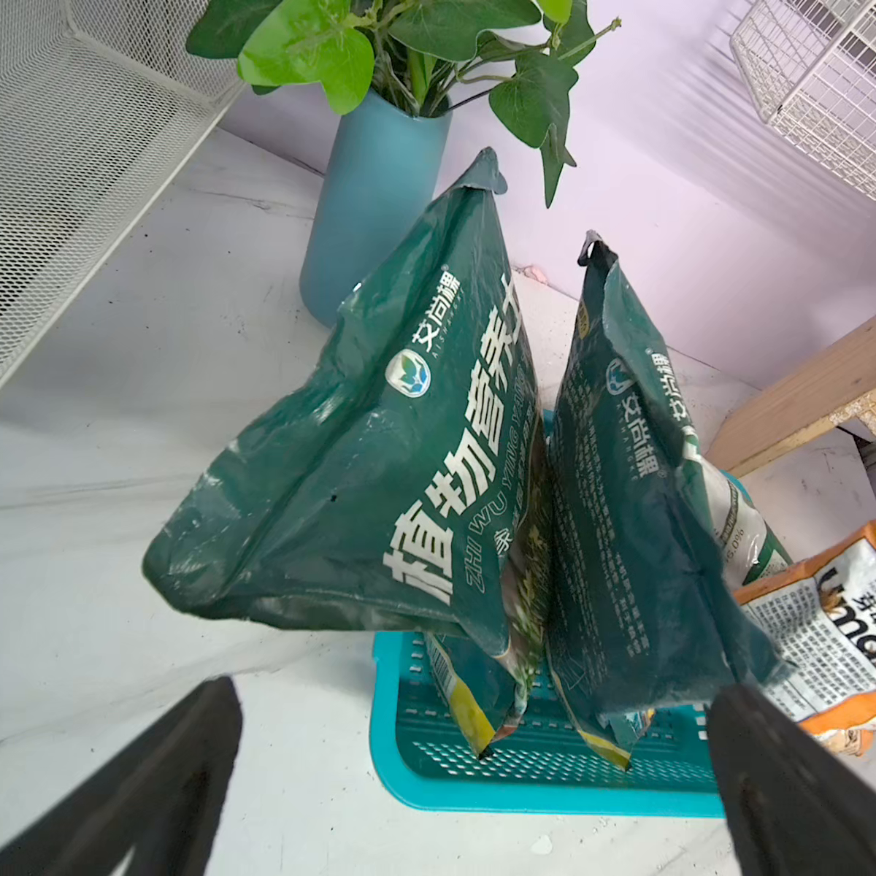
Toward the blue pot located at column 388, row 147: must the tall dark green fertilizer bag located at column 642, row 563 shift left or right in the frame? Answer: left
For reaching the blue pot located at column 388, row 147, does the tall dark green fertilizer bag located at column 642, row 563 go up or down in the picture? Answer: up
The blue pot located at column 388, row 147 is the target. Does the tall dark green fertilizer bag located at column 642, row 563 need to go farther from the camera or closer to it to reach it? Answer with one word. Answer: farther
